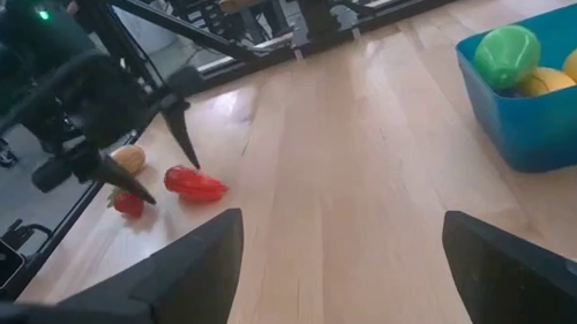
(1) I'm wondering how far the surface at (279, 181) is from the surface at (91, 141). In m, please. No need to be exact. Tell me briefly.
Solution: The distance is about 0.17 m.
(2) What's the depth of the surface at (526, 105) in this frame? In m, please. No need to be exact. Tell me briefly.
Solution: Roughly 0.22 m from the viewpoint.
(3) depth of the surface at (279, 181)
In m, please. No need to be exact. Tell me briefly.
Solution: 0.38 m, roughly.
